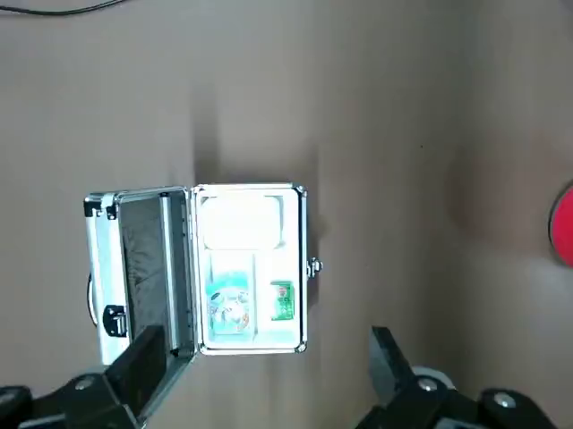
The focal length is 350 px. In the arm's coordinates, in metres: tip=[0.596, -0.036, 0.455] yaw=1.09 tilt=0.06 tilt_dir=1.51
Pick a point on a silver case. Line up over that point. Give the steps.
Silver case: at (223, 268)
Going straight down, the gripper lands at: (273, 228)
Gap right in the picture ≈ -0.077 m
Gap up in the picture ≈ -0.062 m
Picture right, in the arm's axes = (cos(yaw), sin(yaw)) = (cos(1.09), sin(1.09)) = (0.462, 0.887)
Picture up, in the arm's axes = (-sin(yaw), cos(yaw)) = (-0.887, 0.462)
Move = gap right * picture right + gap up * picture up = -0.077 * (0.462, 0.887) + (-0.062) * (-0.887, 0.462) = (0.019, -0.097) m
Target = tip + move = (0.596, -0.036) + (0.019, -0.097) = (0.615, -0.133) m
Length of the move = sqrt(0.019^2 + (-0.097)^2) = 0.099 m
Lined up before moving (within 0.02 m)? 0.099 >= 0.02, so no
